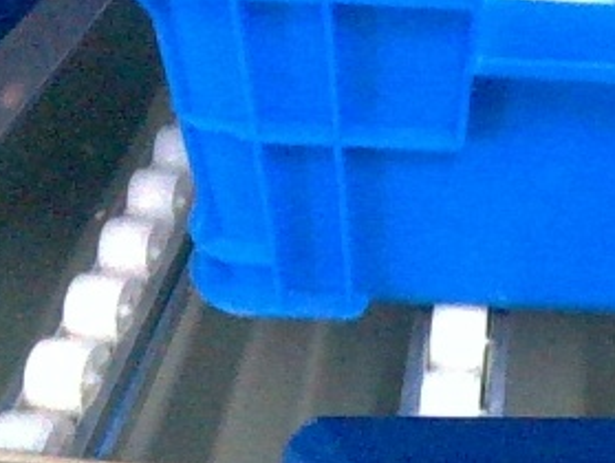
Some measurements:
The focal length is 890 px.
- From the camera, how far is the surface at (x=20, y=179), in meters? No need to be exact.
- 0.44 meters or so.
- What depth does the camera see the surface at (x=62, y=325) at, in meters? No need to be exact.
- It's roughly 0.38 meters from the lens.
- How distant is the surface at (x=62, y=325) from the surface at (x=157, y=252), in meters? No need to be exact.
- Straight line: 0.05 meters.
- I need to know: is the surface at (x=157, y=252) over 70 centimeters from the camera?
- No.
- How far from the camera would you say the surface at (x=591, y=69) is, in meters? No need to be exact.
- About 0.24 meters.
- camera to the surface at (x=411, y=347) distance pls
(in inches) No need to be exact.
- Its depth is about 13 inches.
